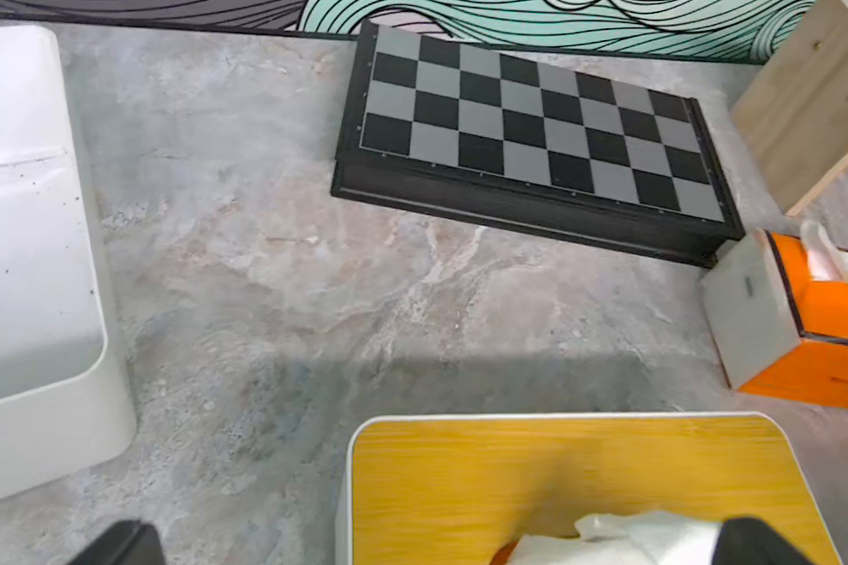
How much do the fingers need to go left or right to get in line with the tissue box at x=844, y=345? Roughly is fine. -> right: 25cm
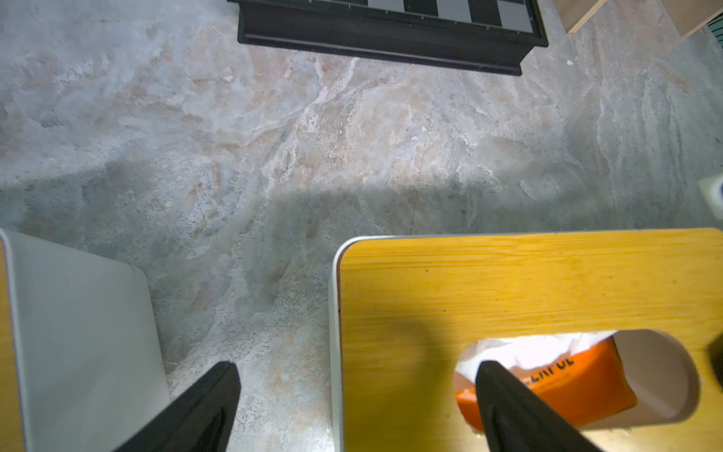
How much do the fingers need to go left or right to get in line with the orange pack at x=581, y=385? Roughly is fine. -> right: 11cm
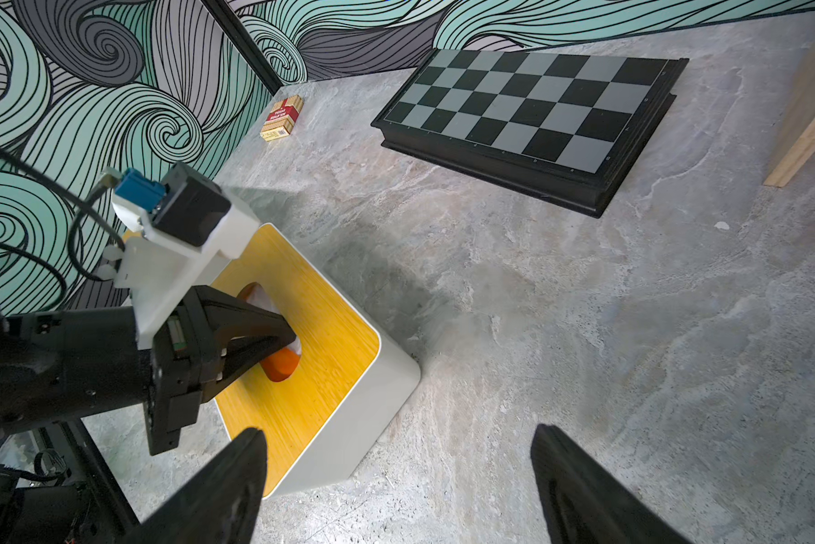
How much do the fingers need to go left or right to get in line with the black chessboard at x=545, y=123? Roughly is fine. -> right: 15cm
